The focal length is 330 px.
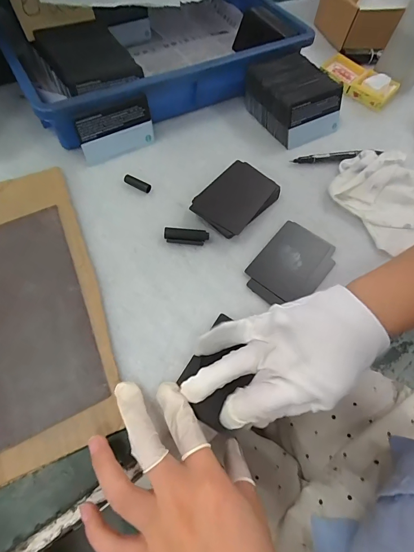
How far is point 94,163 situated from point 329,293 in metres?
0.288

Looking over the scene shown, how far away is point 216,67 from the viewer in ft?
1.259

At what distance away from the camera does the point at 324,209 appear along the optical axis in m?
0.366

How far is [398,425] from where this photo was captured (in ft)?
1.273

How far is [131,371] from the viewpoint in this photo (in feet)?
0.885

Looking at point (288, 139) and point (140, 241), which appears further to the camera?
point (288, 139)

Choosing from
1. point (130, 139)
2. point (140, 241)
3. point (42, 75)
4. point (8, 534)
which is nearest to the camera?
point (8, 534)

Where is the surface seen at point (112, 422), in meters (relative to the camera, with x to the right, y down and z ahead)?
(-0.072, 0.111, 0.248)

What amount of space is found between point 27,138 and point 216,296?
11.90 inches

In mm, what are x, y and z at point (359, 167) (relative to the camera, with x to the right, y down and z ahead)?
(176, -126, 377)

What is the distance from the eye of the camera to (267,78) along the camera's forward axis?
39.6 centimetres

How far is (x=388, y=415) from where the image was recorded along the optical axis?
0.398m

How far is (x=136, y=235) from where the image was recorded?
0.337 m

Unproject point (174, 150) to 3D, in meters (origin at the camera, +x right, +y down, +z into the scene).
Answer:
(-0.040, -0.151, 0.395)

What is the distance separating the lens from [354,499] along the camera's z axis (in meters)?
0.321

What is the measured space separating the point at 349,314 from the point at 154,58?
465mm

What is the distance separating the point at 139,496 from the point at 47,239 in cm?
23.4

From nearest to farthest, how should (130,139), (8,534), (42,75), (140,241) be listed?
(8,534) → (140,241) → (130,139) → (42,75)

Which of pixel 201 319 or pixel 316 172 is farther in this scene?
pixel 316 172

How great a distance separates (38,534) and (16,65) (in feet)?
1.430

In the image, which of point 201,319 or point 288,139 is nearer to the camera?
point 201,319

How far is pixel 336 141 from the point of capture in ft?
1.381

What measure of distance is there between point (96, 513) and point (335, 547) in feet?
0.755
